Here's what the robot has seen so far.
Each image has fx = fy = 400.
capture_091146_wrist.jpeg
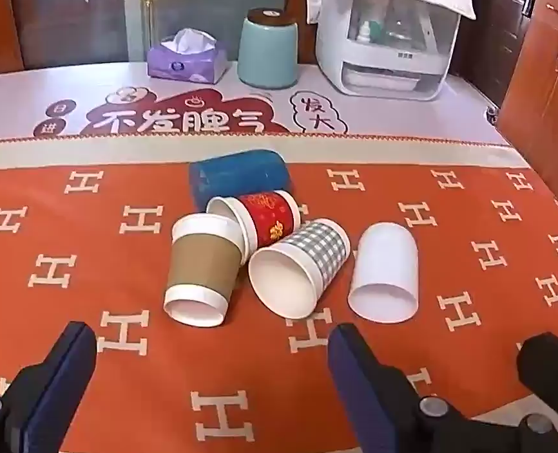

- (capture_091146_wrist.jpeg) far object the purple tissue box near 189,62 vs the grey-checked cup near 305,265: the purple tissue box
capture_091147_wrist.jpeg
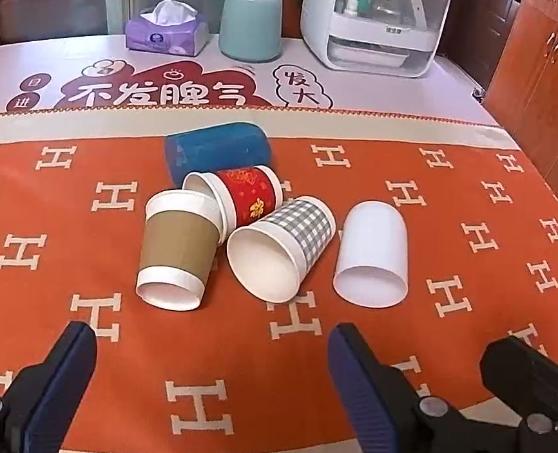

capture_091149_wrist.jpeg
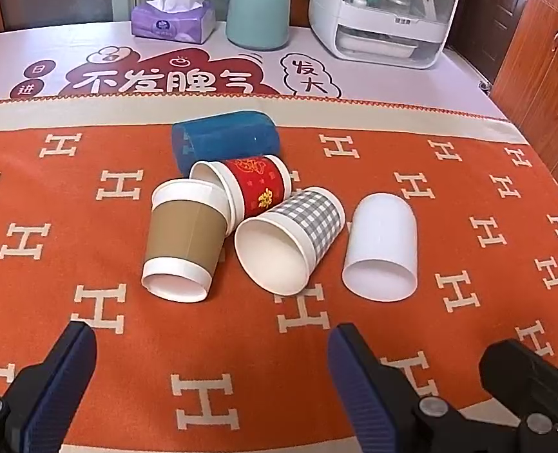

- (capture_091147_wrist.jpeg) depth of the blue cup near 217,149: 0.40 m
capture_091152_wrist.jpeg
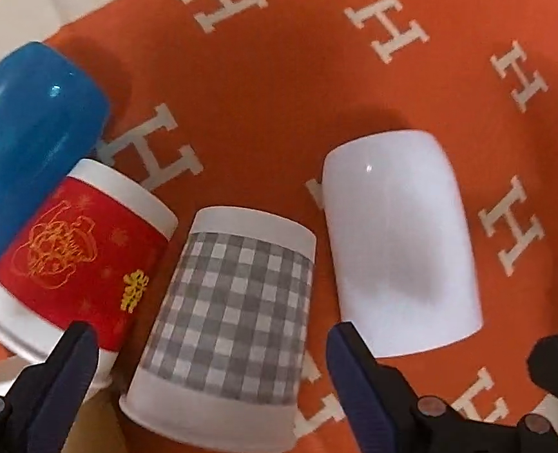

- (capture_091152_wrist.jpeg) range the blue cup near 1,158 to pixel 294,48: 0.17 m
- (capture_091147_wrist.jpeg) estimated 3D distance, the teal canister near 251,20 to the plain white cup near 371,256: 0.48 m
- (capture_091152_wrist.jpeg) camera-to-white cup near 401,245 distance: 0.15 m
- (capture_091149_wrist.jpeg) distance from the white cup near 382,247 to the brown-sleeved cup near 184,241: 0.16 m
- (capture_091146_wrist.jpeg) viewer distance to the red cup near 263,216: 0.39 m
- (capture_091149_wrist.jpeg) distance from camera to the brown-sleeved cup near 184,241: 0.30 m
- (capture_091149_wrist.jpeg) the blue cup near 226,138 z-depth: 0.39 m
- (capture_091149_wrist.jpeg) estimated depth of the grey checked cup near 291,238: 0.30 m
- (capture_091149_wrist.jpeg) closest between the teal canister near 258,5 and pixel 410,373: pixel 410,373
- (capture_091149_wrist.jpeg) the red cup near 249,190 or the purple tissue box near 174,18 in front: the red cup
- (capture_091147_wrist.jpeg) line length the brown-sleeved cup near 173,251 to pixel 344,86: 0.49 m
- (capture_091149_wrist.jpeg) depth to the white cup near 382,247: 0.33 m
